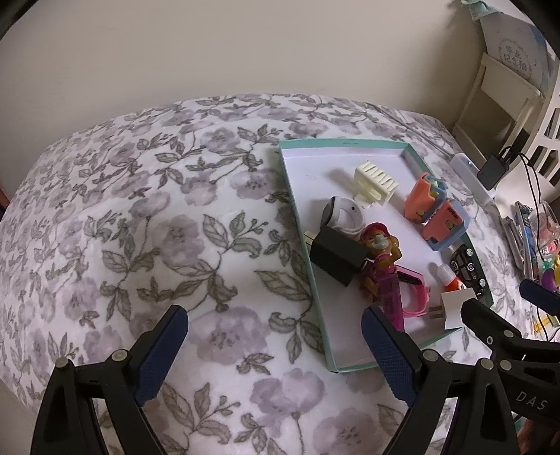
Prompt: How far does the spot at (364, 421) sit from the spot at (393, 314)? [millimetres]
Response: 110

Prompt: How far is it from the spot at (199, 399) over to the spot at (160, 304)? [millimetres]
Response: 107

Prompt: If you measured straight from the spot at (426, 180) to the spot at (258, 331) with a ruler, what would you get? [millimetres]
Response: 246

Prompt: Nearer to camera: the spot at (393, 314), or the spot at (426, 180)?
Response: spot at (393, 314)

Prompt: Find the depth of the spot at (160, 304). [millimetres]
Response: 208

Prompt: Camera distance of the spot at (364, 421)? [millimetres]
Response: 147

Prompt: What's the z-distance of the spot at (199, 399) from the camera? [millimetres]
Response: 157

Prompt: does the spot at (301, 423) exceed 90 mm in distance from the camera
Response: Yes

